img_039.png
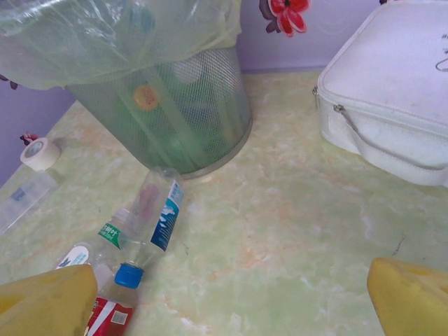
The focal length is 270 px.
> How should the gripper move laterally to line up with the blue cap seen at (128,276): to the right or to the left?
left
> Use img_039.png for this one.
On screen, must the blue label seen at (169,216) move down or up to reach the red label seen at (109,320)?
down
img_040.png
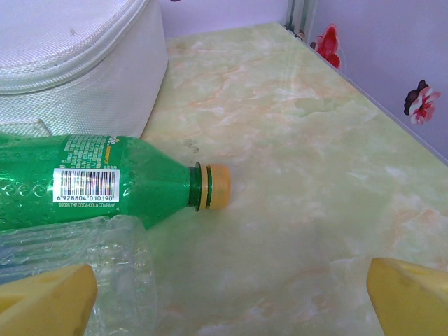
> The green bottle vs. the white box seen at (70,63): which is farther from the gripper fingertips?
white box
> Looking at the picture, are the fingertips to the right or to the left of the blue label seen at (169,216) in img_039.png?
right
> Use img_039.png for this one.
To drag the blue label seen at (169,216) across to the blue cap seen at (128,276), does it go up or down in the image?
down
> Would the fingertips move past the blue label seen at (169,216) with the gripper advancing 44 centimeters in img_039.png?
Yes.
